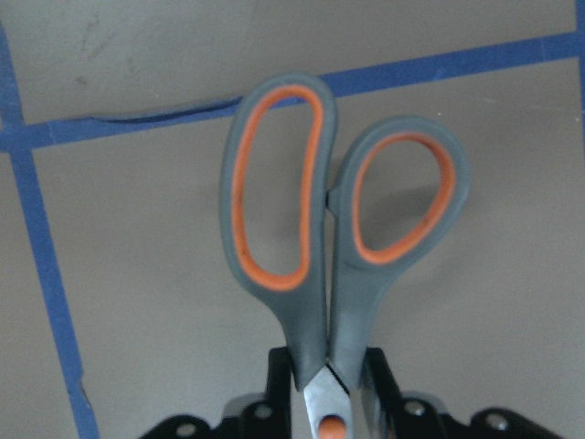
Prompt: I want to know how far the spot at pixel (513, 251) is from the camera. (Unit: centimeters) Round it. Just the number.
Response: 18

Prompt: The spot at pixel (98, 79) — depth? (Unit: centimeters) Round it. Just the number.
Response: 18

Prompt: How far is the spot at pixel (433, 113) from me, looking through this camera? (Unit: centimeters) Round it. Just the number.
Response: 17

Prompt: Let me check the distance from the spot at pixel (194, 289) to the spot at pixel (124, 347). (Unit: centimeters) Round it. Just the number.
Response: 4

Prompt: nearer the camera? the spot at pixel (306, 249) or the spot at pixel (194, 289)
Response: spot at pixel (306, 249)

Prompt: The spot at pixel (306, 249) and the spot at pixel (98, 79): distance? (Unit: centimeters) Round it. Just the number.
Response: 11

